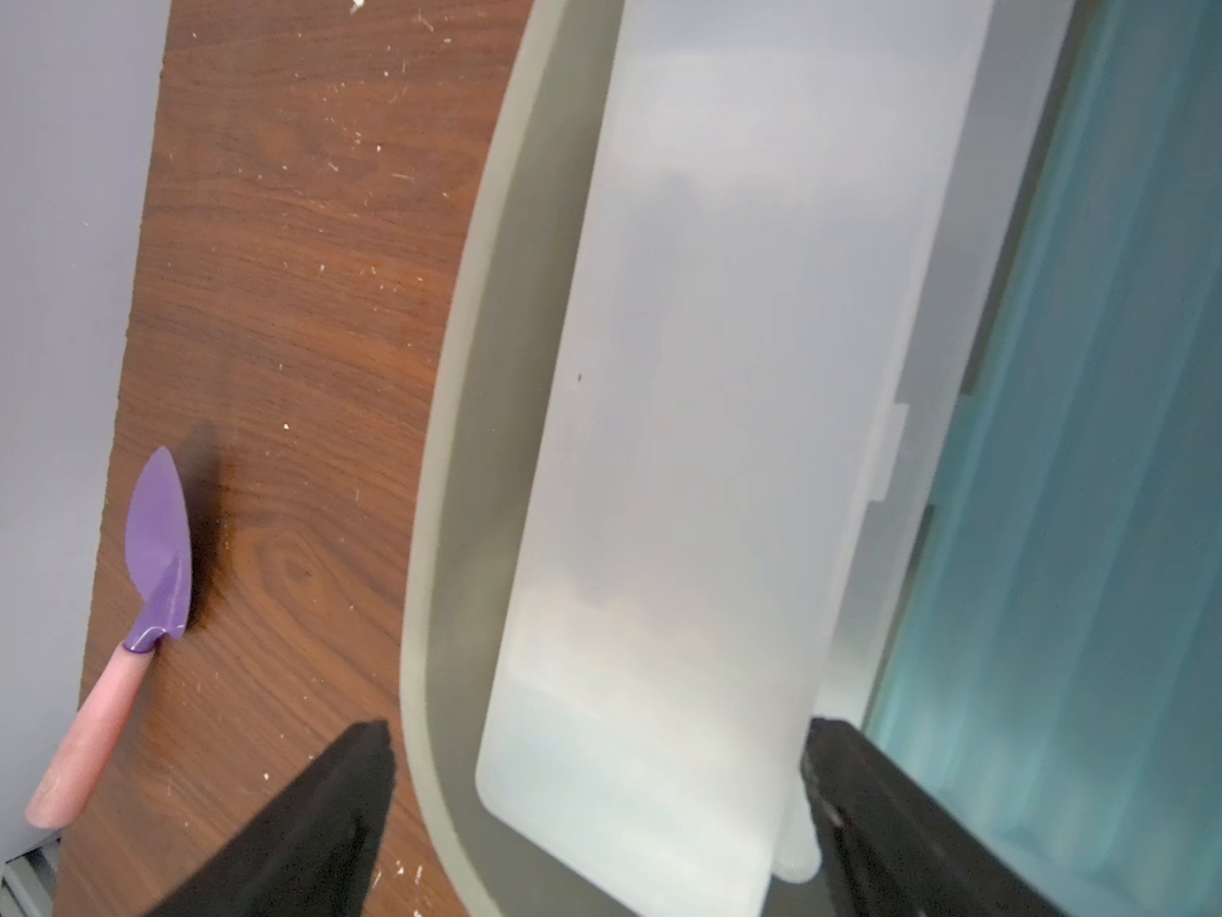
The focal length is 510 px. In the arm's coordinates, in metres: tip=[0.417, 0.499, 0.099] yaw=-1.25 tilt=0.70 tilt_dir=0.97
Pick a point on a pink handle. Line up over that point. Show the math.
Pink handle: pixel (75, 769)
Where the gripper would land: (607, 720)
Gap right in the image ≈ -0.330 m
Gap up in the image ≈ -0.097 m
Image right, in the arm's axes = (cos(yaw), sin(yaw)) = (cos(-1.25), sin(-1.25)) = (0.315, -0.949)
Image up, in the arm's axes = (-sin(yaw), cos(yaw)) = (0.949, 0.315)
Move = gap right · image right + gap up · image up = -0.330 · (0.315, -0.949) + (-0.097) · (0.949, 0.315) = (-0.196, 0.283) m
Target = tip + move = (0.417, 0.499) + (-0.196, 0.283) = (0.221, 0.782) m
Length of the move = √((-0.196)² + 0.283²) = 0.344 m
Lined up before the move (within 0.02 m)? 0.344 ≥ 0.02, so no
